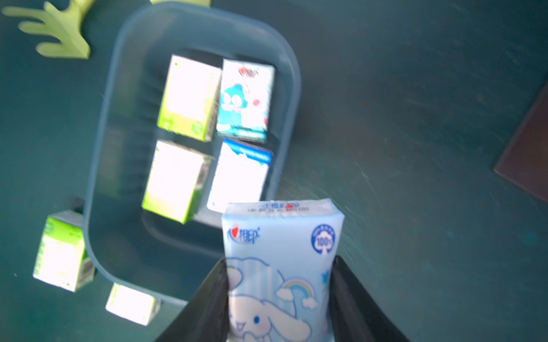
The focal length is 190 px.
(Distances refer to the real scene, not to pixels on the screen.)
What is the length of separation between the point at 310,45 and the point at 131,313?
355 millimetres

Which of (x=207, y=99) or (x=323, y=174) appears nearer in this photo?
(x=207, y=99)

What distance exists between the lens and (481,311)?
227 mm

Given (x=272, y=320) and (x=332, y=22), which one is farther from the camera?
(x=332, y=22)

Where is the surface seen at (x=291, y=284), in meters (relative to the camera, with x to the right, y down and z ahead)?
(0.007, 0.045, 0.076)

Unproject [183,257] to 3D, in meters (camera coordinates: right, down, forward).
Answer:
(-0.102, 0.102, 0.217)

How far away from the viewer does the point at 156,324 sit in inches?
9.75

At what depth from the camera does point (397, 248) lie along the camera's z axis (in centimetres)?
22.8

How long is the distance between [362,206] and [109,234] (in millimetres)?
271

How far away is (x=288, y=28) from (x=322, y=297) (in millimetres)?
240

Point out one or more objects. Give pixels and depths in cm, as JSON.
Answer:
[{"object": "light blue cartoon packet", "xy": [281, 237], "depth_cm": 7.4}, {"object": "dull blue storage box", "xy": [100, 148], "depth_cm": 17.0}]

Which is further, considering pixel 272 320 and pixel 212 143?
pixel 212 143

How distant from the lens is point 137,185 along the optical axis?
0.216 m

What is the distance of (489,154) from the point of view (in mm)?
217

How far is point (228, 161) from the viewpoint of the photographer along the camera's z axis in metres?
0.202

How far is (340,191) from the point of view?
0.745 ft

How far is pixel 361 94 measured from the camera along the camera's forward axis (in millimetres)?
220

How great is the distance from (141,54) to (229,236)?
18.8cm
